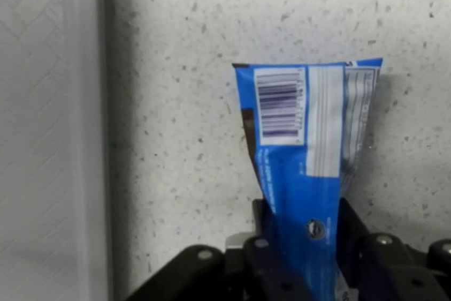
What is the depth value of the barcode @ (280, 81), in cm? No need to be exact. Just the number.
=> 14
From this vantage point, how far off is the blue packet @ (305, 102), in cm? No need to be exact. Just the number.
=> 14
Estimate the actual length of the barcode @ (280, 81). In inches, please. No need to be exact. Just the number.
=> 1
